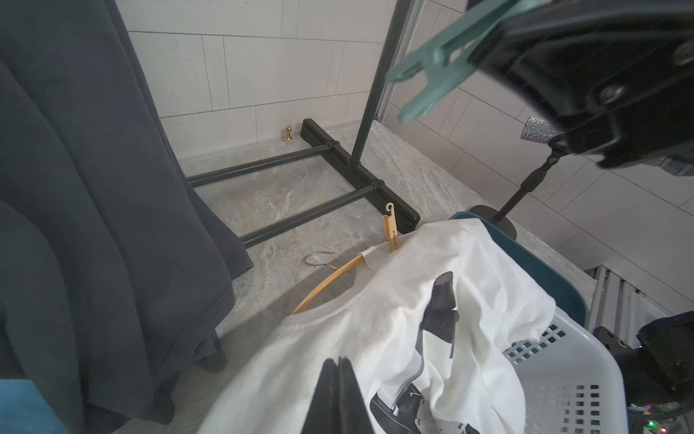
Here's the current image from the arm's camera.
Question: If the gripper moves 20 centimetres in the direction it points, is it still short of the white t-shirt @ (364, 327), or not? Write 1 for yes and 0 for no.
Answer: 0

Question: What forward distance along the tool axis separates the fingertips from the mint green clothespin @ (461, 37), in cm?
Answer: 4.0

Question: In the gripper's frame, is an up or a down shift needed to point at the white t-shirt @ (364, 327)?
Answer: down

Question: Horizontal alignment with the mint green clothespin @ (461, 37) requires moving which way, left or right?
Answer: right

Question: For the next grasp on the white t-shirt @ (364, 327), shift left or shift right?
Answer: right

